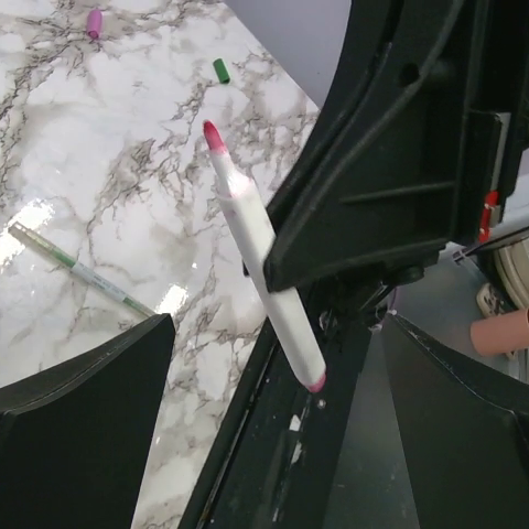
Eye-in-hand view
Prompt: Is it false that the green pen at pixel (81, 271) sits right of the photo's centre?
Response: yes

Prompt: If I slice the image with a vertical cut through the gripper, which piece, right or left, would not contain the green pen at pixel (81, 271)?
Response: right

